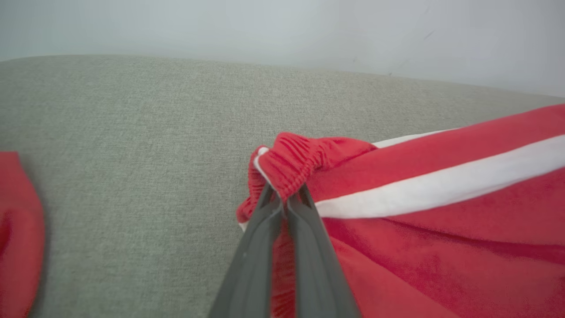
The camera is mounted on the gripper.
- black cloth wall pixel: Not in this picture.
- camera range gap the pale wall at pixel <282, 26> over the point at <241, 68>: 4.3 inches.
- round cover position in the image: Not visible.
- farthest of the point at <211, 53> and the point at <390, 78>: The point at <211, 53>.
